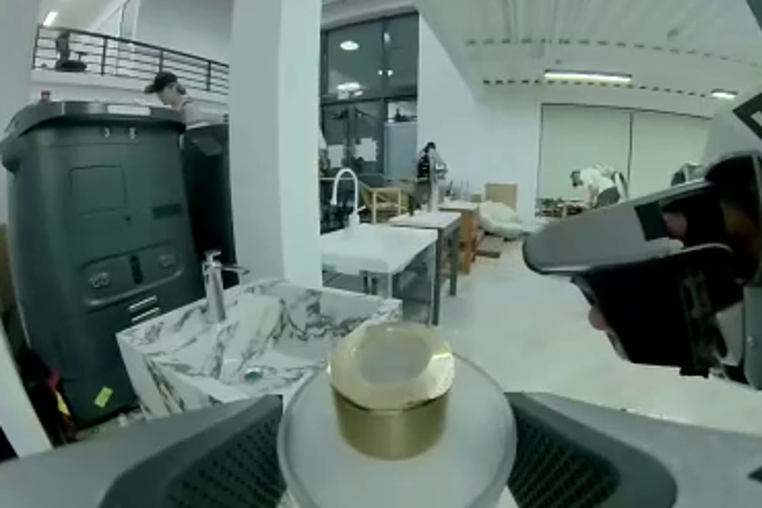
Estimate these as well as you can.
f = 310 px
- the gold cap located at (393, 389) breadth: 2.9 cm
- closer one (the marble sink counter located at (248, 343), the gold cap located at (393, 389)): The gold cap
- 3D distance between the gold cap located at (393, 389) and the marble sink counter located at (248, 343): 80.5 cm
